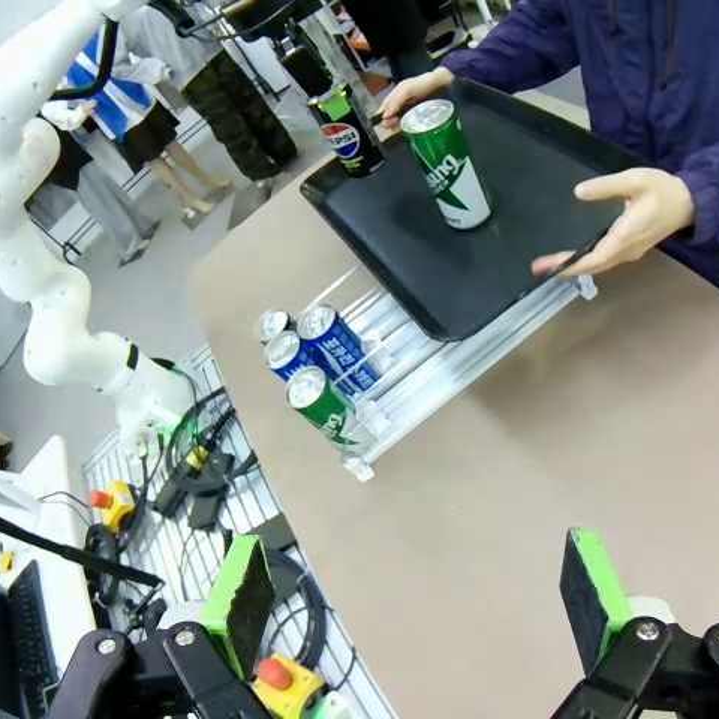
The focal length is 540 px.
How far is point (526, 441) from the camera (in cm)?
59.9
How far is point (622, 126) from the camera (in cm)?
66.3
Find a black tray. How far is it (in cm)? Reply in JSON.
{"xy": [454, 277], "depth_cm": 57.2}
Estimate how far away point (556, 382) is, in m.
0.622
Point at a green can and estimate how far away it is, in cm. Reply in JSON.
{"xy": [432, 128], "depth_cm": 48.2}
